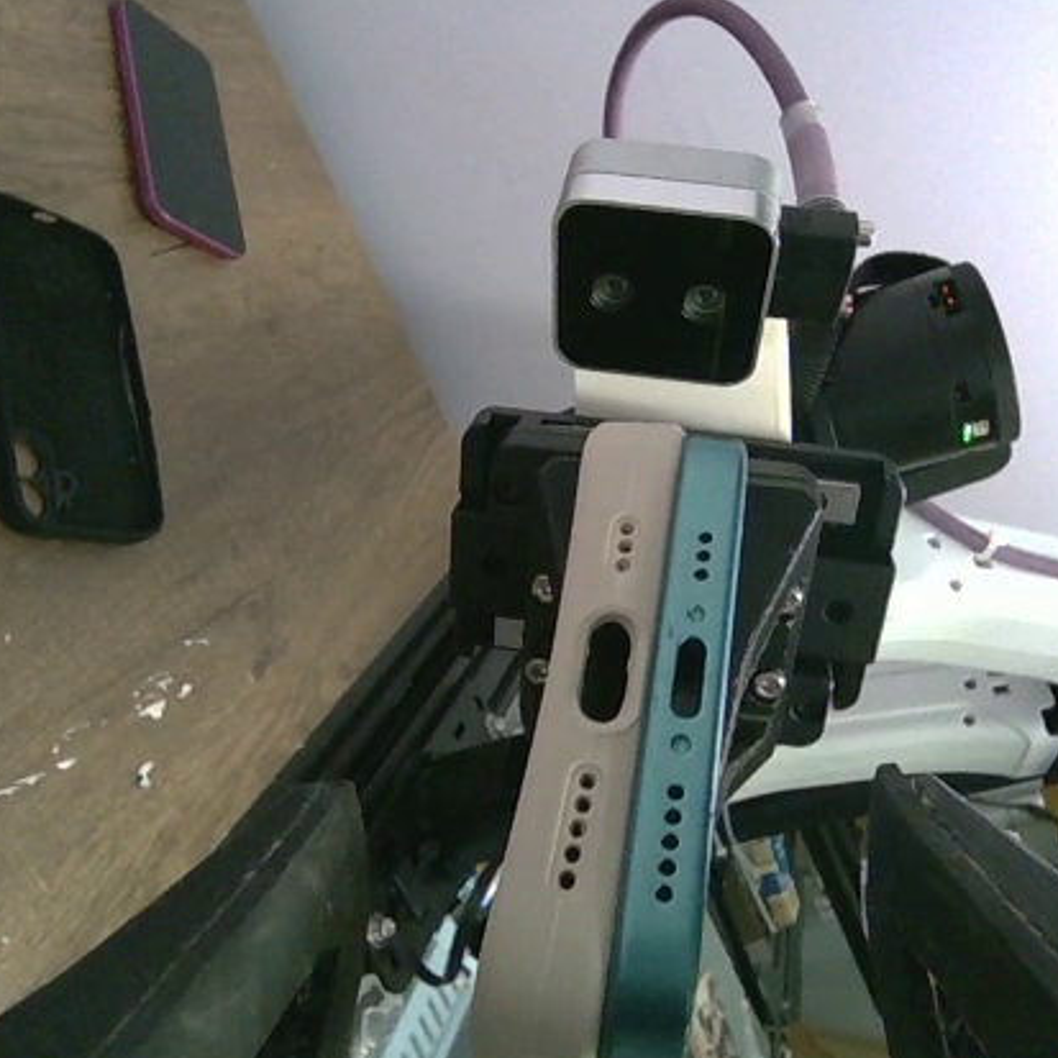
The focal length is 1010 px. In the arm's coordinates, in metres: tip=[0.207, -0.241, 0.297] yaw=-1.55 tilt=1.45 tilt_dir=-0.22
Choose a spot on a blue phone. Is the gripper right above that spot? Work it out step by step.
Blue phone: pixel (654, 946)
Going straight down, the gripper lands: left of the picture
Gap right in the picture ≈ 0.008 m
Gap up in the picture ≈ -0.007 m
Picture right, in the arm's axes = (cos(yaw), sin(yaw)) = (cos(-1.55), sin(-1.55)) = (0.021, -1.000)
Picture up, in the arm's axes = (-sin(yaw), cos(yaw)) = (1.000, 0.021)
Move = gap right · picture right + gap up · picture up = 0.008 · (0.021, -1.000) + (-0.007) · (1.000, 0.021) = (-0.007, -0.008) m
Goal = tip + move = (0.207, -0.241) + (-0.007, -0.008) = (0.200, -0.249) m
Distance to move = √((-0.007)² + (-0.008)²) = 0.011 m
Lined up (within 0.02 m)? 0.011 < 0.02, so yes
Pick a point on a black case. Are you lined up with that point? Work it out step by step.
Black case: pixel (67, 408)
Going straight down, the gripper lands: left of the picture
Gap right in the picture ≈ 0.042 m
Gap up in the picture ≈ 0.289 m
Picture right, in the arm's axes = (cos(yaw), sin(yaw)) = (cos(-1.55), sin(-1.55)) = (0.021, -1.000)
Picture up, in the arm's axes = (-sin(yaw), cos(yaw)) = (1.000, 0.021)
Move = gap right · picture right + gap up · picture up = 0.042 · (0.021, -1.000) + 0.289 · (1.000, 0.021) = (0.290, -0.036) m
Goal = tip + move = (0.207, -0.241) + (0.290, -0.036) = (0.497, -0.277) m
Distance to move = √(0.290² + (-0.036)²) = 0.292 m
Lined up (within 0.02 m)? 0.292 ≥ 0.02, so no
